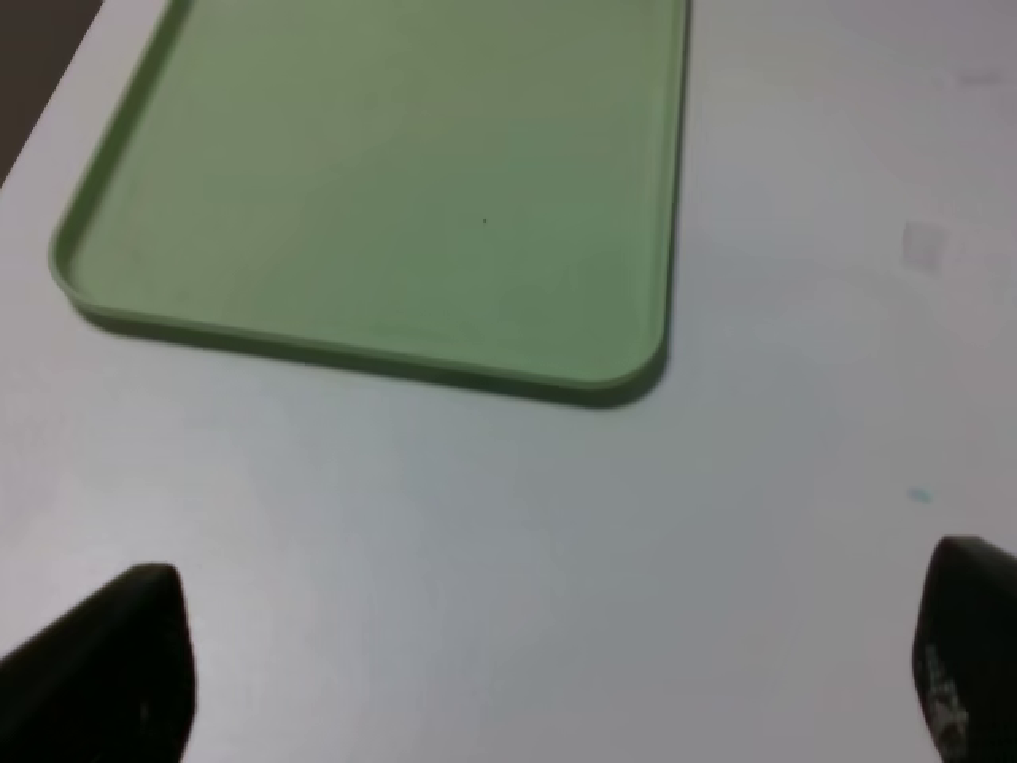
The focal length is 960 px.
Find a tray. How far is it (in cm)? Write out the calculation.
Location: (399, 177)
Opposite edges: (92, 163), (674, 204)
Span in pixels = √((674 − 92)² + (204 − 163)²) = 583 px
Real span ≈ 27.0 cm
Distance from the camera = focal length × real span ÷ span in pixels = 960 × 27.0 ÷ 583 = 44.5 cm
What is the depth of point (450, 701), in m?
0.34
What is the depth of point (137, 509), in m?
0.37
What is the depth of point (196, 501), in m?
0.37
